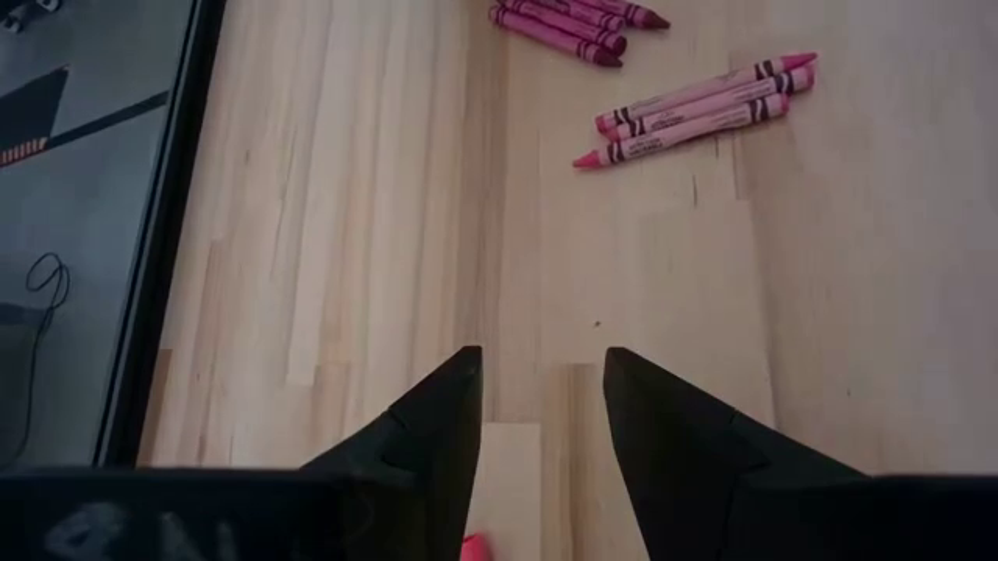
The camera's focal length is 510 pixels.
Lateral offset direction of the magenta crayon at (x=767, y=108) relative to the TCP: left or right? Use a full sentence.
To grasp the magenta crayon at (x=767, y=108), the jaws have to slide right.

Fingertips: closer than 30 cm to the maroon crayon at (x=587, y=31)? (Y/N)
Y

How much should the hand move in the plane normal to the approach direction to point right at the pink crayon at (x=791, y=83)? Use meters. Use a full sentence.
The gripper should go 0.108 m to the right and 0.063 m up.

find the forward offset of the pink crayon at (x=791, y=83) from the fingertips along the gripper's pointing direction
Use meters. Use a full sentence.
Depth-wise, along the approach, the pink crayon at (x=791, y=83) lies in front of the fingers by 0.125 m.

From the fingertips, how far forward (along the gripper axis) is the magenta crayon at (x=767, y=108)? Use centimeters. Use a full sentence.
Along the gripper's pointing direction, the magenta crayon at (x=767, y=108) lies ahead of the fingertips by 12.3 cm.

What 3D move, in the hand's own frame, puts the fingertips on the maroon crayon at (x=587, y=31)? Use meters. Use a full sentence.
The gripper should go 0.032 m to the right, 0.089 m up and 0.187 m forward.

